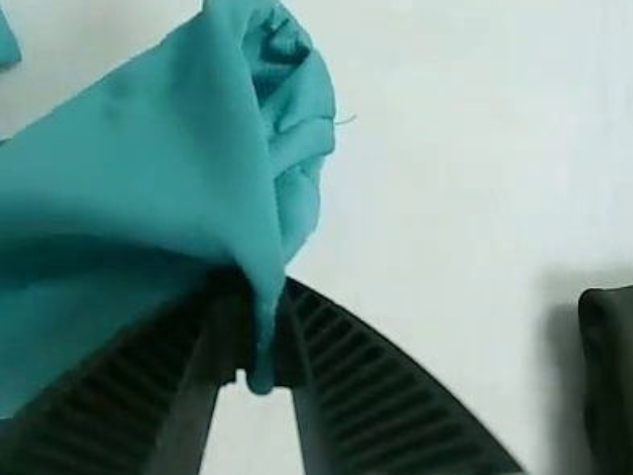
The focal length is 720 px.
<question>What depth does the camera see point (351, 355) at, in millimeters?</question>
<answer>115</answer>
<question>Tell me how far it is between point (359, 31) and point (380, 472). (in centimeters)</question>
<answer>21.8</answer>
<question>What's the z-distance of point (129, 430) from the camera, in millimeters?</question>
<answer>94</answer>
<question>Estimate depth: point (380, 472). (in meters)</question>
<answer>0.089</answer>
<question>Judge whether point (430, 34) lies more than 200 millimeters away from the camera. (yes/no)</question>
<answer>yes</answer>
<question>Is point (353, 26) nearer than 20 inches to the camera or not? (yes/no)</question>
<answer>yes</answer>
